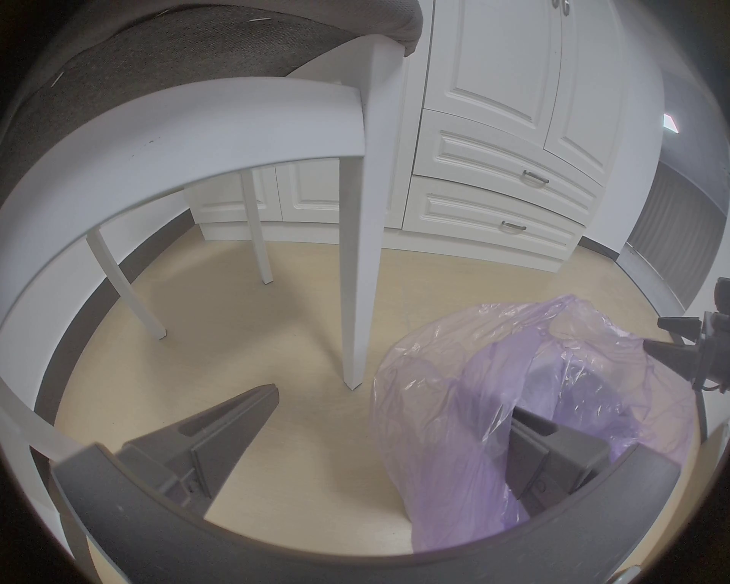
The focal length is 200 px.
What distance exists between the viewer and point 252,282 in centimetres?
51.8

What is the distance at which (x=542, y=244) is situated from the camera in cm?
60.2

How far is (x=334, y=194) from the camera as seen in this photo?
21.85 inches

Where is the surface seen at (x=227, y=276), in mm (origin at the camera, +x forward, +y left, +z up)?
(528, 422, 49)

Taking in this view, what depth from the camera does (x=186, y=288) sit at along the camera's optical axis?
1.565ft

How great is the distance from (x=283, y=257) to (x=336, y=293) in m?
0.246

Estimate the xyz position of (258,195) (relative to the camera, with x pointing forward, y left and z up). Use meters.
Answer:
(0.556, 0.349, 0.316)

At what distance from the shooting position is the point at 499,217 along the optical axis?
1.834ft

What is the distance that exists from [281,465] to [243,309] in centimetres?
36.0

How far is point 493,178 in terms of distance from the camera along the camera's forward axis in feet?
1.544

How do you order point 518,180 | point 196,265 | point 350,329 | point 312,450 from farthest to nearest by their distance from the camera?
point 196,265, point 518,180, point 312,450, point 350,329

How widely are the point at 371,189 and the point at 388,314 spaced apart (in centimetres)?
38.3

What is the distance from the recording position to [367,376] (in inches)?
14.02

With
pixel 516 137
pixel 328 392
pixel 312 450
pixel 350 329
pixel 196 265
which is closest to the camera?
pixel 350 329

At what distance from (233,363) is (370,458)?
31.4 cm

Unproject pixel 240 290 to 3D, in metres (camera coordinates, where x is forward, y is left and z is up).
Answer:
(0.494, 0.347, 0.006)

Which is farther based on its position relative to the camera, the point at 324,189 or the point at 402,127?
the point at 324,189

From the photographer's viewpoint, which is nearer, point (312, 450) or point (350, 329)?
point (350, 329)

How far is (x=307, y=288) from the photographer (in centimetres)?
51.7

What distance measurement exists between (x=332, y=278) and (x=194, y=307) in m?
0.403

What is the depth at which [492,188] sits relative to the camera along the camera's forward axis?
49.1 centimetres

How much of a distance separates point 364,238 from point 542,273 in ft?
3.164

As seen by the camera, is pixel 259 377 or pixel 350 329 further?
pixel 259 377
